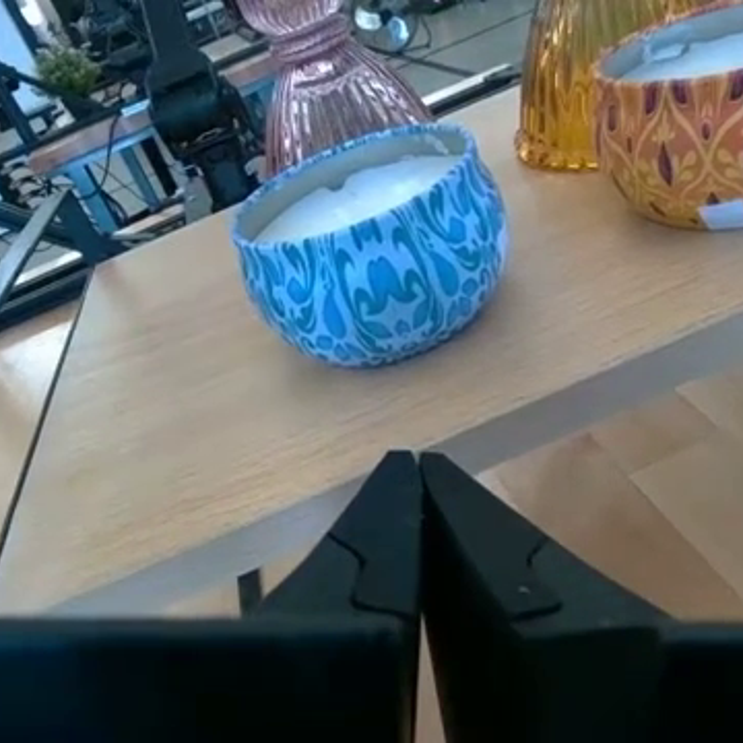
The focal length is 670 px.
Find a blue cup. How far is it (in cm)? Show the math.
Location: (368, 289)
Endpoints: (252, 298), (502, 202)
Size in the image = sqrt((502 - 252)**2 + (298 - 202)**2) = 268 px
Physical size ~ 5.7 cm
Depth = focal length * physical size / size in the image = 670 * 5.7 / 268 = 14.2 cm
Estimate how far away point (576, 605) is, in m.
0.061
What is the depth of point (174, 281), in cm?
23.8
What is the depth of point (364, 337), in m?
0.137
